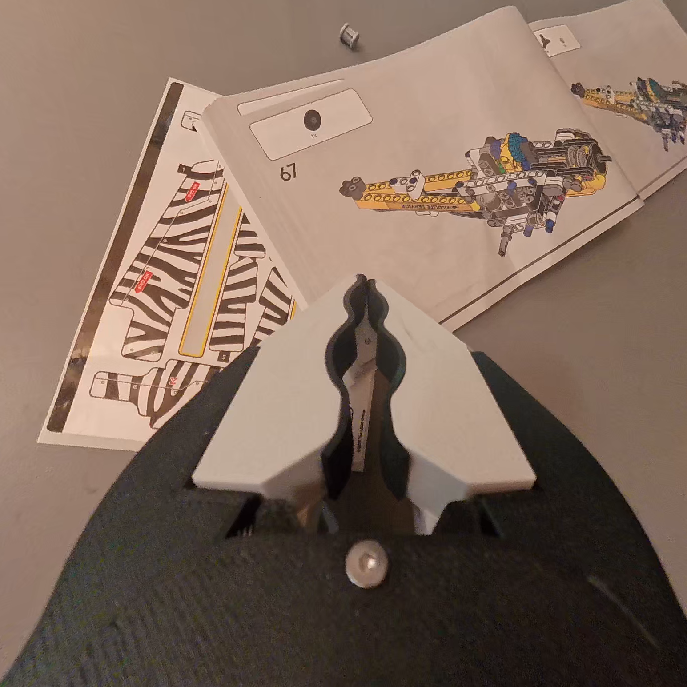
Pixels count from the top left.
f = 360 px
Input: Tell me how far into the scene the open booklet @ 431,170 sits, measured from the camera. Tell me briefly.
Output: The distance from the camera to the open booklet @ 431,170 is 16.5 cm.
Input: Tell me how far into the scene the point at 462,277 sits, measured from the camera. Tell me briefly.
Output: The distance from the camera to the point at 462,277 is 16.2 cm.
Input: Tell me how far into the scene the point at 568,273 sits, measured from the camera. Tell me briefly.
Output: The distance from the camera to the point at 568,273 is 18.2 cm.
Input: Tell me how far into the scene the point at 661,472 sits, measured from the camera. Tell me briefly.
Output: The distance from the camera to the point at 661,472 is 17.5 cm.
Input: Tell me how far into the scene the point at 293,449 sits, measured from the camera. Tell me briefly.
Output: The distance from the camera to the point at 293,449 is 7.3 cm.
